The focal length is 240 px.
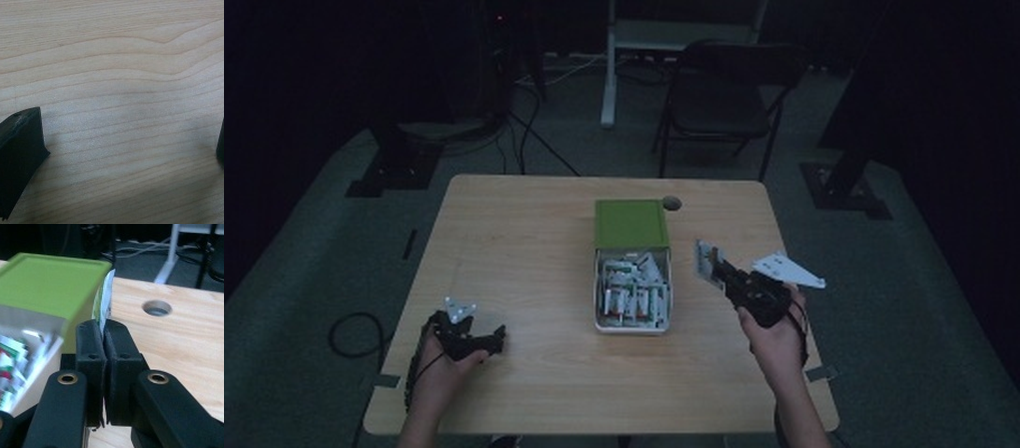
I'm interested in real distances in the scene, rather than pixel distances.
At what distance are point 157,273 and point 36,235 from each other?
92.5cm

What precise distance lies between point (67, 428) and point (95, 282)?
22.3cm

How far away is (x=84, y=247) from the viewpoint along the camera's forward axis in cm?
177.4

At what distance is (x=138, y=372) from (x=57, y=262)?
0.898 feet

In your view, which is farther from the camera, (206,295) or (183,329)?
(206,295)

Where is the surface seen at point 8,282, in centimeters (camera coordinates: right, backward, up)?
(-12.4, -27.4, 6.4)

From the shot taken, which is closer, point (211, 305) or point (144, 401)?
point (144, 401)

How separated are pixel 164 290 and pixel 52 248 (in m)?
1.448

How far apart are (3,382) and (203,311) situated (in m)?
0.342

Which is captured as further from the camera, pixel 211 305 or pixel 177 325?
pixel 211 305

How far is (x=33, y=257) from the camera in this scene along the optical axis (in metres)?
0.327

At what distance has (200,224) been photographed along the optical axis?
5.583 feet

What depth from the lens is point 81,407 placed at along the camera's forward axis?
6.1 centimetres

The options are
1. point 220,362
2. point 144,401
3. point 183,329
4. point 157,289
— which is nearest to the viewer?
point 144,401

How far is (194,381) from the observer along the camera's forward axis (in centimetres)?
32.7

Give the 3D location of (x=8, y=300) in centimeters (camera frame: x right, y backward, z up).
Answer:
(-10.7, -23.8, 3.6)

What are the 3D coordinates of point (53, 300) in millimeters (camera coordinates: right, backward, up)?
(-60, -242, 36)

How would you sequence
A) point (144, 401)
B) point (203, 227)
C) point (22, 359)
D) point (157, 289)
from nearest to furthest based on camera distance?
point (144, 401), point (22, 359), point (157, 289), point (203, 227)

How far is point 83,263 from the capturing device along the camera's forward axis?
1.017 feet

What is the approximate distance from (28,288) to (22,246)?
1.662 m

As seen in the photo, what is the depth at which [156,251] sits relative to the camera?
212.2 centimetres

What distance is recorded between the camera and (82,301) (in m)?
0.235

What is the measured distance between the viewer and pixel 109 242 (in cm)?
204.7
